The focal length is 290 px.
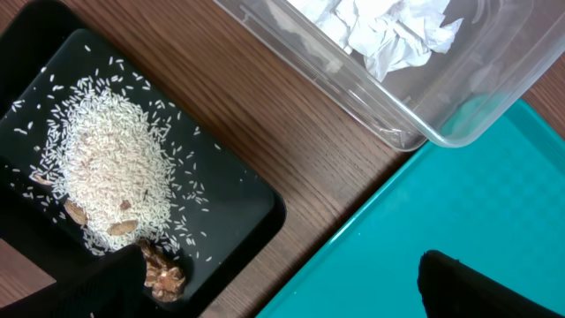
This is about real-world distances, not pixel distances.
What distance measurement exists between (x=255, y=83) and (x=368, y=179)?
146 mm

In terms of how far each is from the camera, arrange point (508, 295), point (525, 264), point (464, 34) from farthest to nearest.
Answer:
1. point (525, 264)
2. point (464, 34)
3. point (508, 295)

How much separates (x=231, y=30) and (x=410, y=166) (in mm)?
217

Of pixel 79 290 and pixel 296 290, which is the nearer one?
pixel 79 290

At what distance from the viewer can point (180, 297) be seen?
0.29 m

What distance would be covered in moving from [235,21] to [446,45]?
0.604 feet

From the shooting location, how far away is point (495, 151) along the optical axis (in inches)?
11.27

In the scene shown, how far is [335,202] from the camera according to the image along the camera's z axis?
0.947 ft

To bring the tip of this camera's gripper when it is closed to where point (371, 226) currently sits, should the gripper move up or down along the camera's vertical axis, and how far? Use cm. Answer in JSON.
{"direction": "down", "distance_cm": 3.3}

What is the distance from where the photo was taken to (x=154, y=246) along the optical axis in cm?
28.4

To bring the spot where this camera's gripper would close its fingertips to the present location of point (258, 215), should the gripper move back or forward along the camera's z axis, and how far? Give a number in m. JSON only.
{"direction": "forward", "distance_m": 0.193}

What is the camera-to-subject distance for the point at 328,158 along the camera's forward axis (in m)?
0.28

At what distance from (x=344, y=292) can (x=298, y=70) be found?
0.752ft

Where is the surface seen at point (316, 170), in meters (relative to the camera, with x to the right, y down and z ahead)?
(0.032, 0.010, 0.285)

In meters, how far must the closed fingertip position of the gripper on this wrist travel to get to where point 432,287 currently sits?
0.05

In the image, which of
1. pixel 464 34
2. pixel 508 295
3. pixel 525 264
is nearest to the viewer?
pixel 508 295

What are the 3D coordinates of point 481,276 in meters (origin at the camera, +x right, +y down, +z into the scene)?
(0.050, 0.030, 0.072)

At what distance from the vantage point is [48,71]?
0.26m

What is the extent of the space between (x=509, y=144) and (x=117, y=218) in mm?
397

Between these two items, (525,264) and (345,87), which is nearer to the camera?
(345,87)

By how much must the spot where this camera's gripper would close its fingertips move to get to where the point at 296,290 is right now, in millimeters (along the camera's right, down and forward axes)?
(14, 100, 200)

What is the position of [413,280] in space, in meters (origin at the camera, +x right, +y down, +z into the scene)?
(0.135, 0.125, 0.297)

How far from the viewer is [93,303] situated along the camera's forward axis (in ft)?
0.23

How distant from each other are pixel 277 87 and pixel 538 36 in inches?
9.32

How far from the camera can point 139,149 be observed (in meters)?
0.27

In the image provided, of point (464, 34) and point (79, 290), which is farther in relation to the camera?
point (464, 34)

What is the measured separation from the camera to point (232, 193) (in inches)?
11.15
